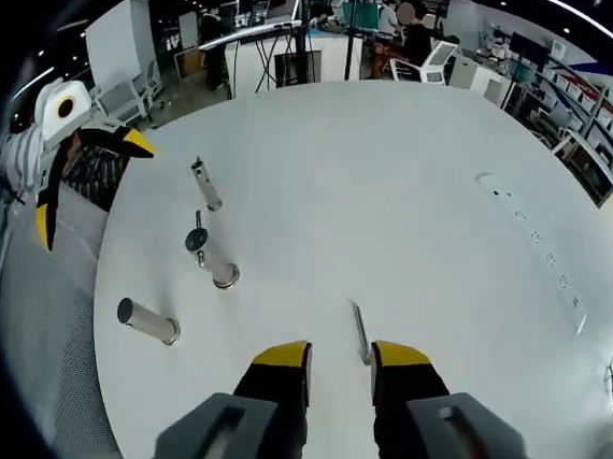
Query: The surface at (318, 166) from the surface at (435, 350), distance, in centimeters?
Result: Approximately 24.5 centimeters
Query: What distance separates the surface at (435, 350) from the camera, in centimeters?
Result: Approximately 14.6 centimeters
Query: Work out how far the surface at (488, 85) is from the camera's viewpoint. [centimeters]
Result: Approximately 199.8 centimeters
